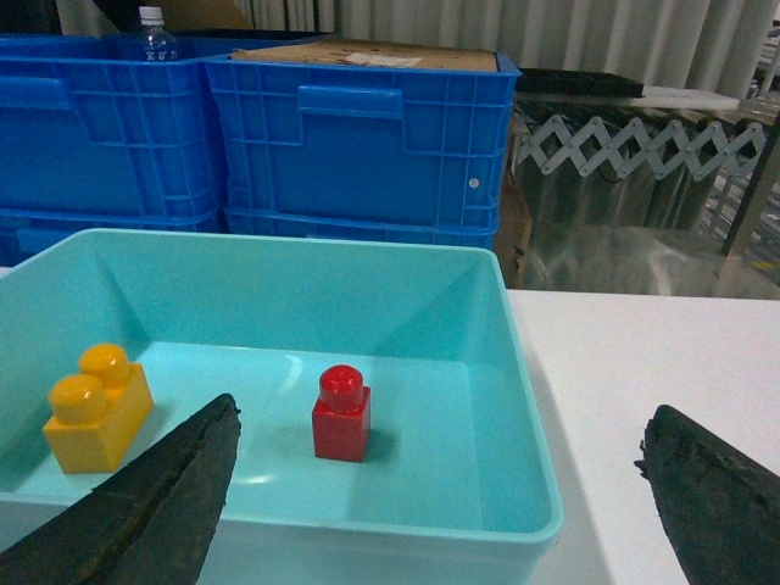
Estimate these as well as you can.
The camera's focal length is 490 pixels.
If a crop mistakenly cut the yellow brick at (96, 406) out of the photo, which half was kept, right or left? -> right
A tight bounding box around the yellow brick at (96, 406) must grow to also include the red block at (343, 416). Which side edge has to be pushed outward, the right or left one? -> right
